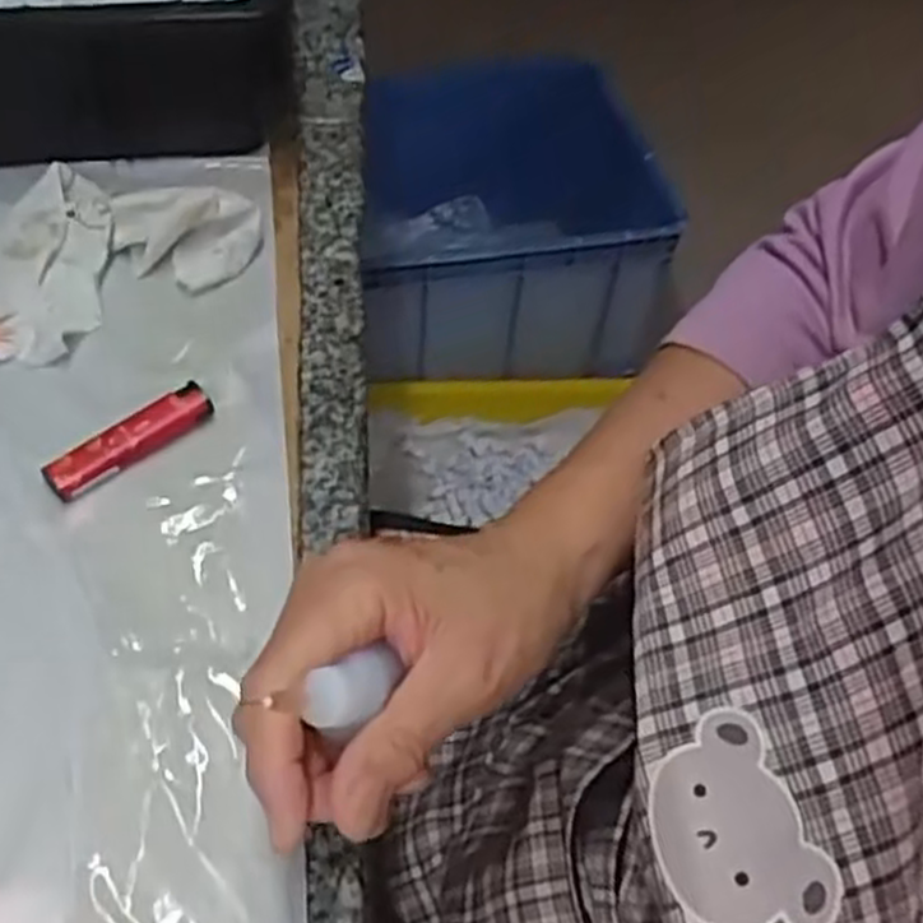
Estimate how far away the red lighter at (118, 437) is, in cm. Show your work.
Edge pixels: (49, 488), (207, 395)
Physical size: about 7.7 cm
Size in pixels = sqrt((207 - 49)^2 + (488 - 395)^2) = 183 px
Focal length: about 1000 px
Depth = focal length * physical size / size in pixels = 1000 * 7.7 / 183 = 42.1 cm
